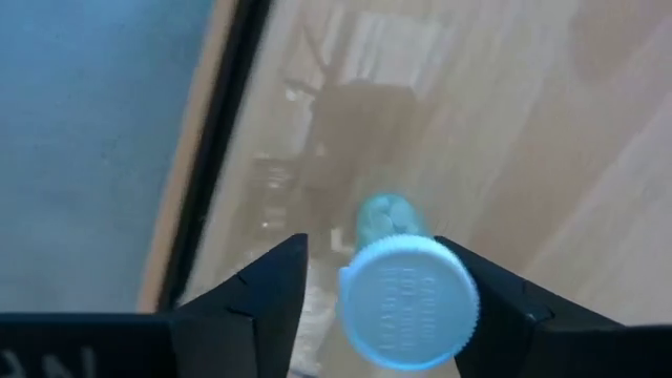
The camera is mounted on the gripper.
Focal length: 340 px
<question>From where this photo was taken, how far away is the green-topped bottle?</question>
<answer>6.3 cm</answer>
<question>Need the left-right offset of the green-topped bottle wrt the fingertips.</question>
<answer>0.3 cm right</answer>
